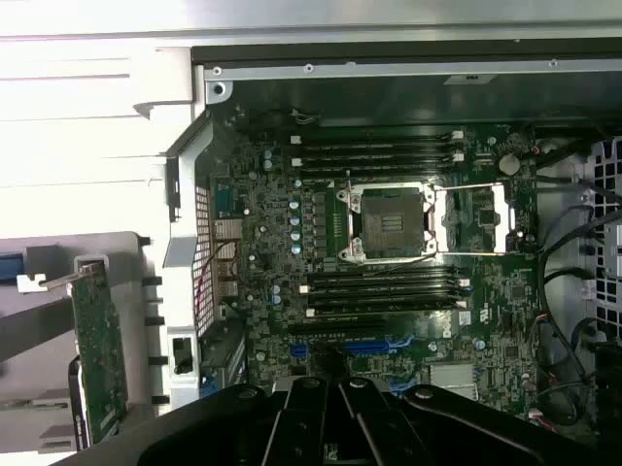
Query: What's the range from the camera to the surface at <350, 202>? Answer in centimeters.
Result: Approximately 35.7 centimeters.
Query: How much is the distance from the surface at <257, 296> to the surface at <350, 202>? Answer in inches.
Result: About 4.9 inches.
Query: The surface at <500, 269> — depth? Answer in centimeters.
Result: Somewhere near 36.6 centimeters.
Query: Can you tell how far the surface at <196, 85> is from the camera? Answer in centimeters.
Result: That's 20.7 centimeters.
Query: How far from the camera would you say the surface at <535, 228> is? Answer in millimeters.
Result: About 364 millimeters from the camera.
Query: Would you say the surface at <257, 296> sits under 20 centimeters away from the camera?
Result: no
